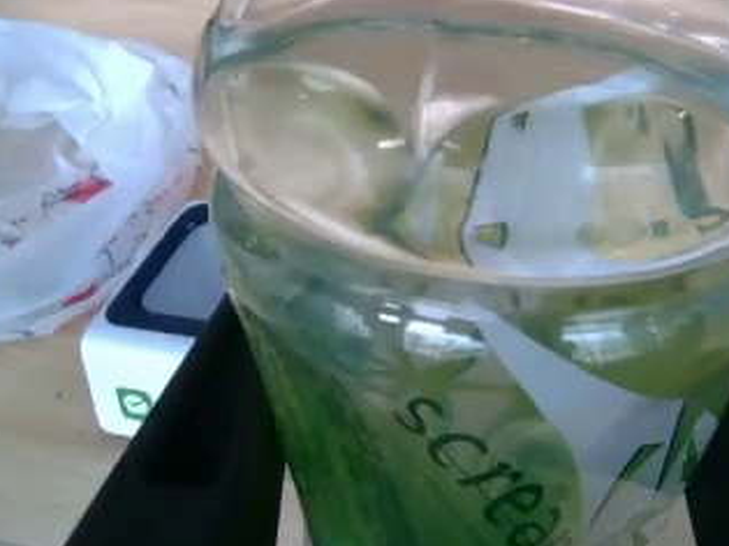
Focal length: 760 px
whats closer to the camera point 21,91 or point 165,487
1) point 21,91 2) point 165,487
2
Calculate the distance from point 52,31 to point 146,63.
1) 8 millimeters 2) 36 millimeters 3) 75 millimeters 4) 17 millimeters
3
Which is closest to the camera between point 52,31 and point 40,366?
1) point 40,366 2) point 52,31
1
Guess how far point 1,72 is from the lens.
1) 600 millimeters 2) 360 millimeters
1
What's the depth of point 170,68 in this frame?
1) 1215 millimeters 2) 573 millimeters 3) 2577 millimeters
2
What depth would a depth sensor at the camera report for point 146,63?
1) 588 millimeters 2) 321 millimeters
1
